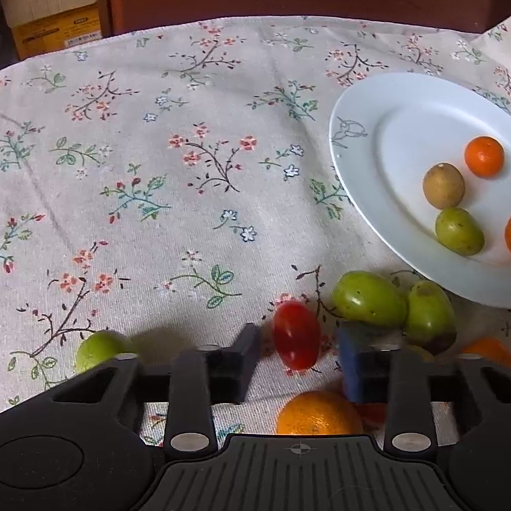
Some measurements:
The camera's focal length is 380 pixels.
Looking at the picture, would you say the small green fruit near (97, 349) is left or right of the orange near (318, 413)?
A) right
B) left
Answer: B) left
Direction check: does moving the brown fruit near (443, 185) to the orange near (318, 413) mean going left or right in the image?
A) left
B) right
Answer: A) left
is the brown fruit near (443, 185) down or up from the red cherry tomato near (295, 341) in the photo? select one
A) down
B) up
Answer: B) up
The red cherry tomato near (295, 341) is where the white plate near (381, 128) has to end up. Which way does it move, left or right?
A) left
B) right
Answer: A) left
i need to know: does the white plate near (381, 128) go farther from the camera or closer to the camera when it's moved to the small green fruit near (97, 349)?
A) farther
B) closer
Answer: B) closer
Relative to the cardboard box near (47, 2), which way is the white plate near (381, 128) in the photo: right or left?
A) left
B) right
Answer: B) right
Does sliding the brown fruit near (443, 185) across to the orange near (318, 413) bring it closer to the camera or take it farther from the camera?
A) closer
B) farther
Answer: A) closer
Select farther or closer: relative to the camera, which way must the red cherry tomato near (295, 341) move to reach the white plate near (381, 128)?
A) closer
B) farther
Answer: B) farther
